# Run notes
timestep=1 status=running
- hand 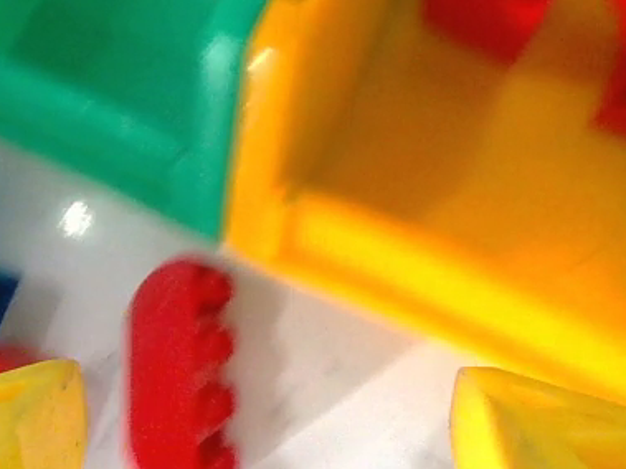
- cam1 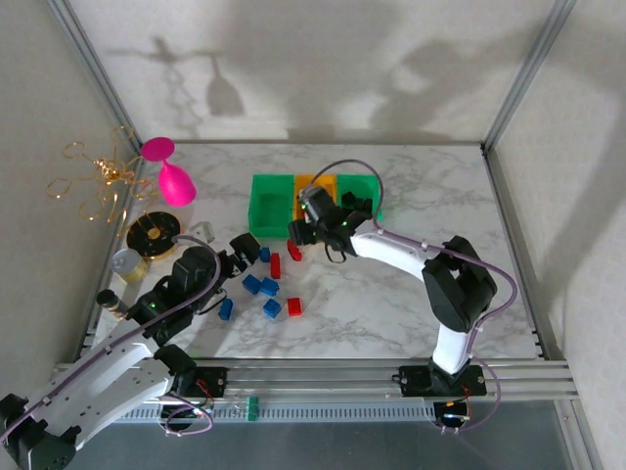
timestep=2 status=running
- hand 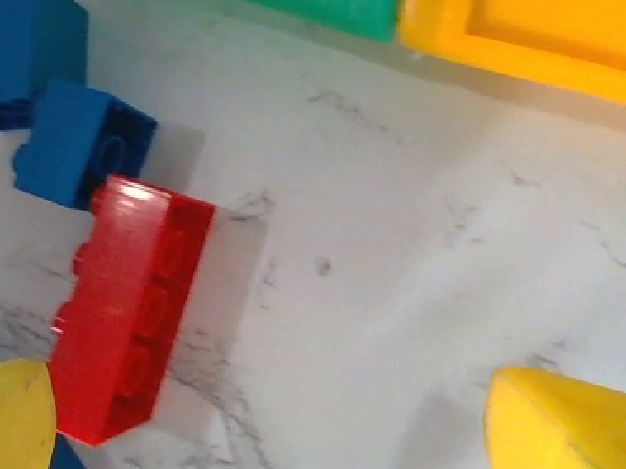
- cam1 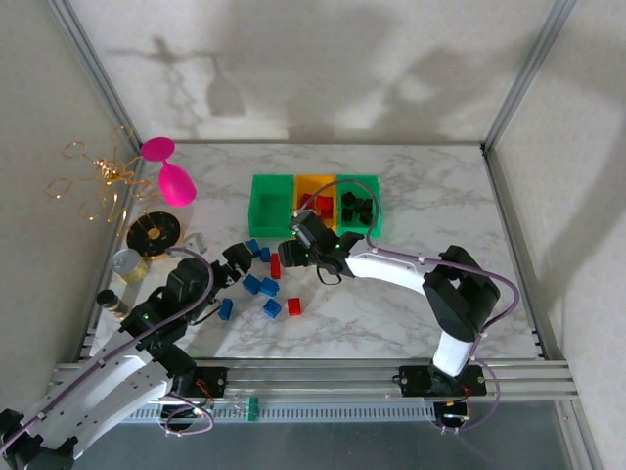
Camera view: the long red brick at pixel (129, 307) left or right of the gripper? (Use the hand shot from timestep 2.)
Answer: left
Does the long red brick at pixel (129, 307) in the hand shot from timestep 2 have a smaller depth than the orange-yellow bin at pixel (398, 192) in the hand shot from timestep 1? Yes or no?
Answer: Yes
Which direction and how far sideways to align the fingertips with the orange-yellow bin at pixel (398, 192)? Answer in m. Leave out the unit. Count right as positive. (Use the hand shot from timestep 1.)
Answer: 0.038
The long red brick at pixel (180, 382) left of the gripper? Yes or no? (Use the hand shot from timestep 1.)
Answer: Yes
